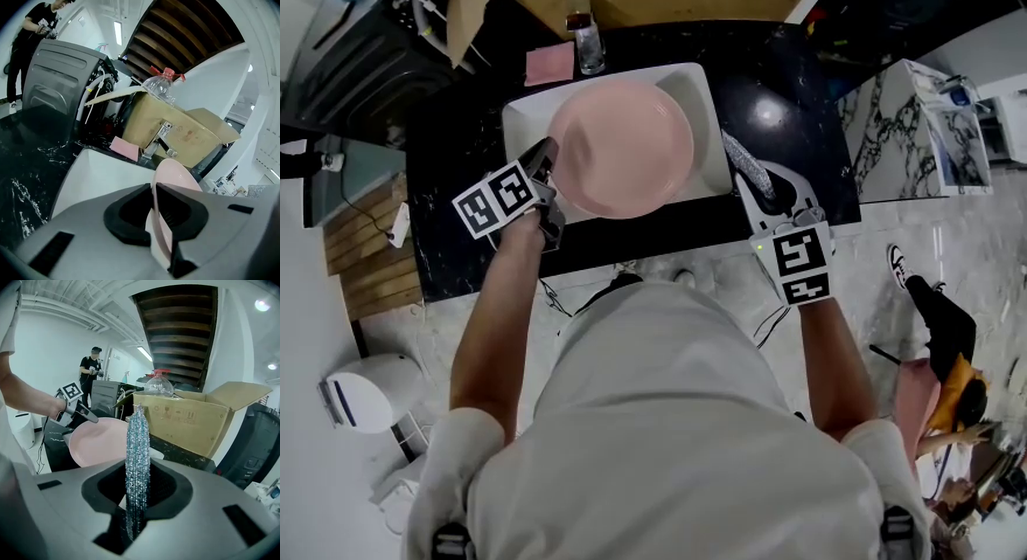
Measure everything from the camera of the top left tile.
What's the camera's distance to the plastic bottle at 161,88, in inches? ~15 in.
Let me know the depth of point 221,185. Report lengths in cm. ~73 cm.
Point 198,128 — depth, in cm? ~34 cm.
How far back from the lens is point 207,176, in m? ~1.10 m.
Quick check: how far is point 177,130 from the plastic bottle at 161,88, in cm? ~25 cm.
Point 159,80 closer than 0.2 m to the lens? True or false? False.
